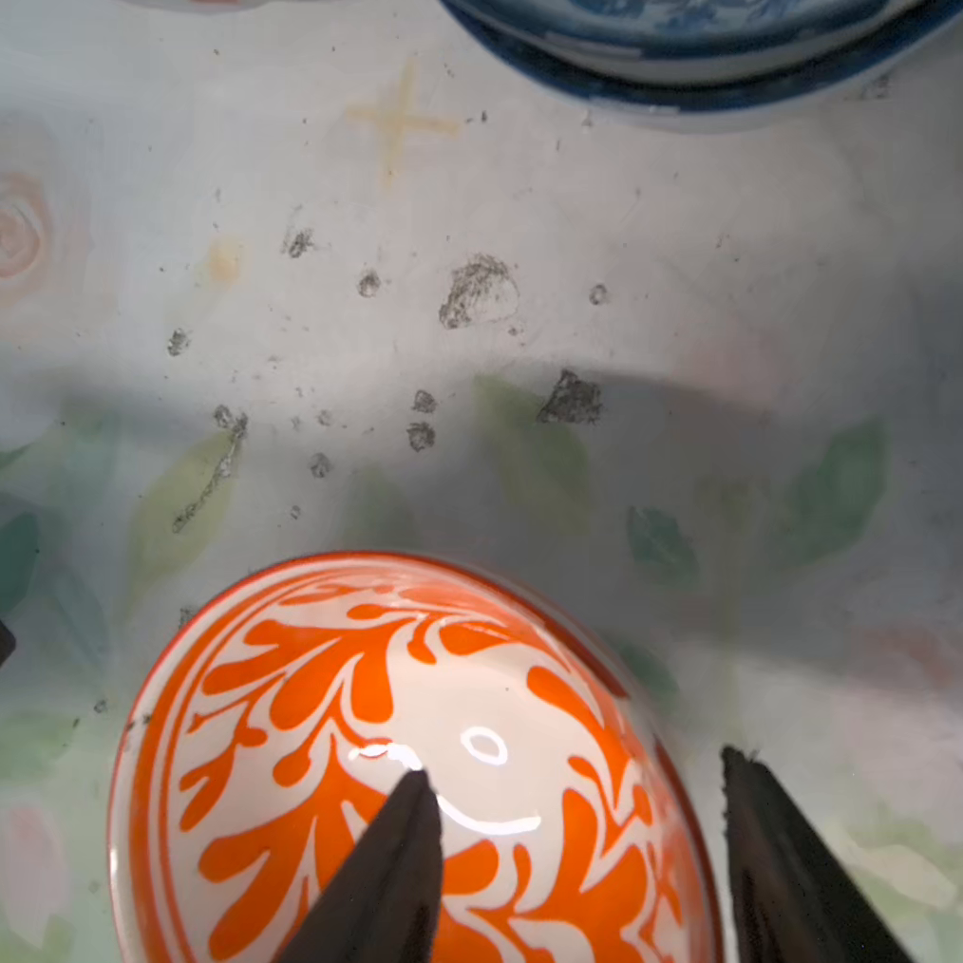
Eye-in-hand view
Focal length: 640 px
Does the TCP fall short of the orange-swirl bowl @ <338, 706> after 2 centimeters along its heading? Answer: Yes.
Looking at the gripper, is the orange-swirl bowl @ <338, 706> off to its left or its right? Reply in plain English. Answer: The orange-swirl bowl @ <338, 706> is positioned to the gripper's left.
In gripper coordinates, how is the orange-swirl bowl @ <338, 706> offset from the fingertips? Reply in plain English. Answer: The TCP reaches the orange-swirl bowl @ <338, 706> after a tool-frame translation of 5.0 centimeters to the left, 2.8 centimeters down and 3.8 centimeters forward.
